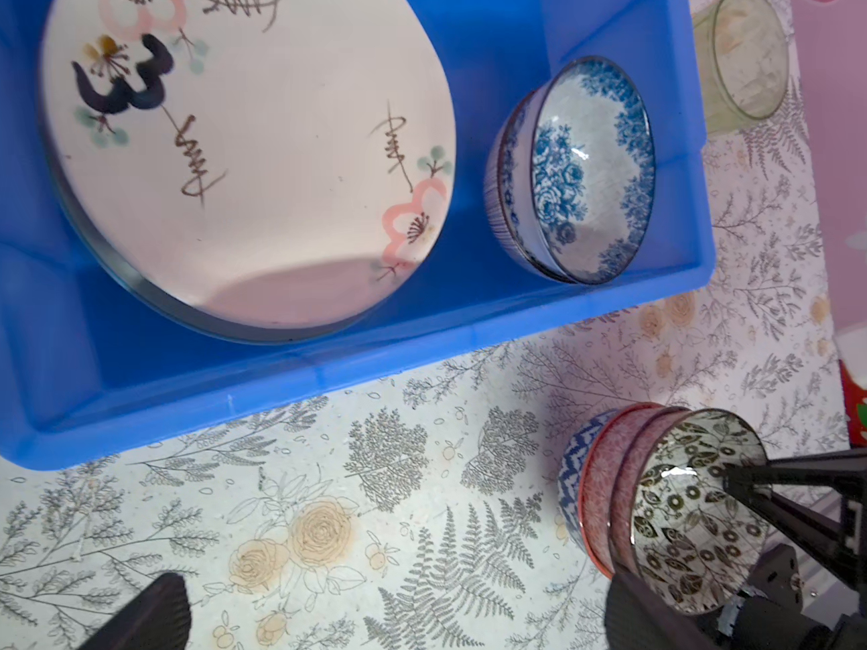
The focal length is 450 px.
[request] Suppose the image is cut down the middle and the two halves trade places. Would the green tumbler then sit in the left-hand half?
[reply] Yes
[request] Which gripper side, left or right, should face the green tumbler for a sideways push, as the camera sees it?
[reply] Right
